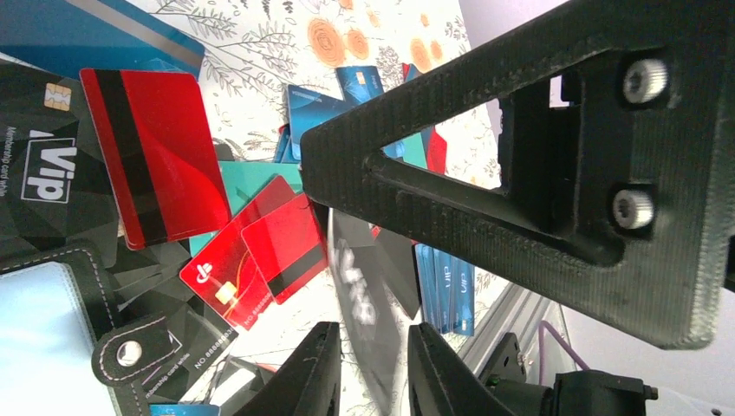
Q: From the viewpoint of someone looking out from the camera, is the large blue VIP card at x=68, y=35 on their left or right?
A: left
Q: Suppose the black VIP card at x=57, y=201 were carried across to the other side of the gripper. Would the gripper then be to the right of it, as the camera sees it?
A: no
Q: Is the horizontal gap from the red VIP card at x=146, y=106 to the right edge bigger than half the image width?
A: yes
